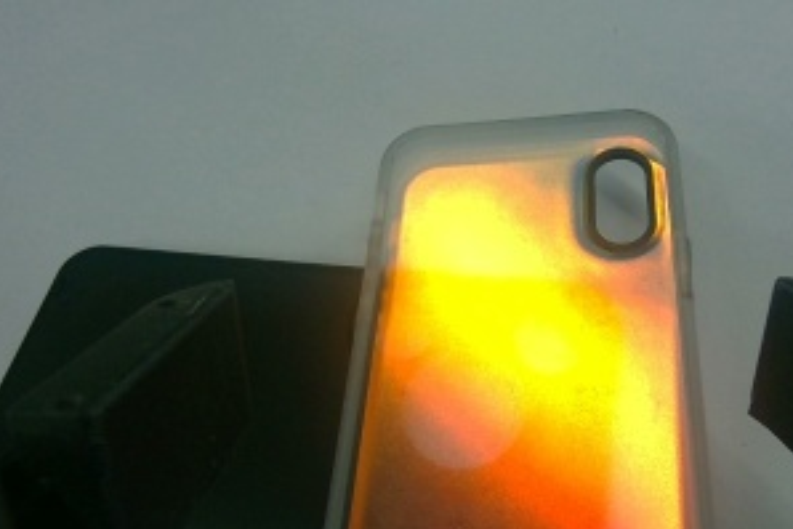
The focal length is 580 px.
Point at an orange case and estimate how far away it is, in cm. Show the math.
Location: (522, 400)
Edges: (349, 373), (698, 373)
Size in the image = 698 - 349 = 349 px
Real size ≈ 8.3 cm
Depth = focal length · real size / size in the image = 580 · 8.3 / 349 = 13.8 cm
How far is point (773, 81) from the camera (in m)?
0.171
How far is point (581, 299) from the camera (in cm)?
13.7
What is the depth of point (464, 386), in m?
0.133
